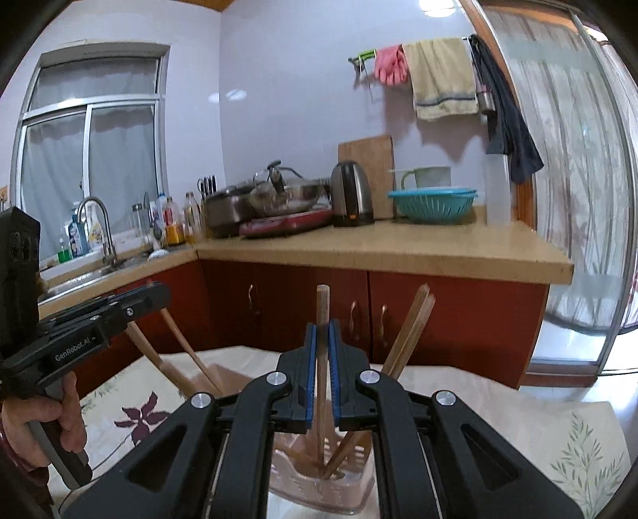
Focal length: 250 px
Input: Could you estimate how far pixel (136, 122) is from the camera? Tell me briefly.
Output: Roughly 109cm from the viewpoint.
Input: Which sits closer to the camera, pixel (356, 381) or pixel (190, 175), in this frame? Tell me briefly.
Output: Should be pixel (356, 381).
Input: Give me the depth of pixel (295, 163). Answer in a sentence.
Output: The depth is 118cm.
